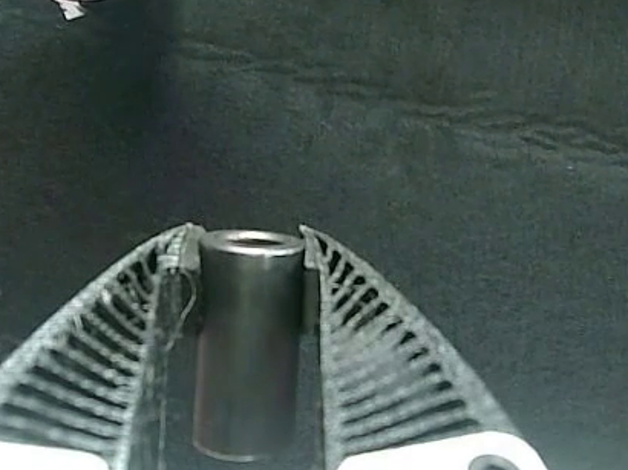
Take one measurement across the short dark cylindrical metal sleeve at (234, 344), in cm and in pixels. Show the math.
Real size ≈ 1.9 cm
Opposite edges: (198, 343), (299, 348)
Size in the image = √((299 - 198)² + (348 - 343)²) = 101 px
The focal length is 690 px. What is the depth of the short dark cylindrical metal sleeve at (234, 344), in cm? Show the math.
Depth = focal length × real size / size in the image = 690 × 1.9 / 101 = 13.0 cm
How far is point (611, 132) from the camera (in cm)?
36.0
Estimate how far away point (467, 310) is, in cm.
32.9
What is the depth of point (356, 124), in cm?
34.5
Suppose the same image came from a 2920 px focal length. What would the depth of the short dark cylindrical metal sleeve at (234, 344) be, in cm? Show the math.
Depth = focal length × real size / size in the image = 2920 × 1.9 / 101 = 54.9 cm
